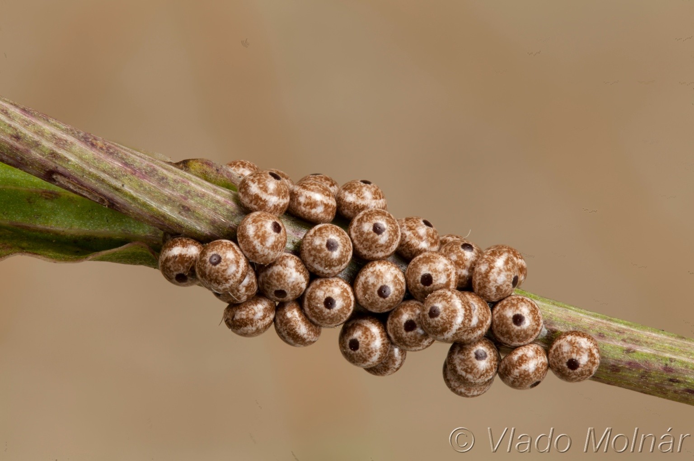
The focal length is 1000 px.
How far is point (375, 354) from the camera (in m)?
0.033
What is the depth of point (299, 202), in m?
0.033
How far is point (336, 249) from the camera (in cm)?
3.2
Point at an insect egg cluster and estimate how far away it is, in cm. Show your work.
Location: (381, 285)
Edges: (169, 239), (596, 358)
Size in pixels = √((596 − 169)² + (358 − 239)²) = 443 px
Real size ≈ 1.5 cm
Distance = focal length × real size ÷ size in pixels = 1000 × 1.5 ÷ 443 = 3.4 cm
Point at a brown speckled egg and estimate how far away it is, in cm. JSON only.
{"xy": [495, 274], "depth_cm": 3.3}
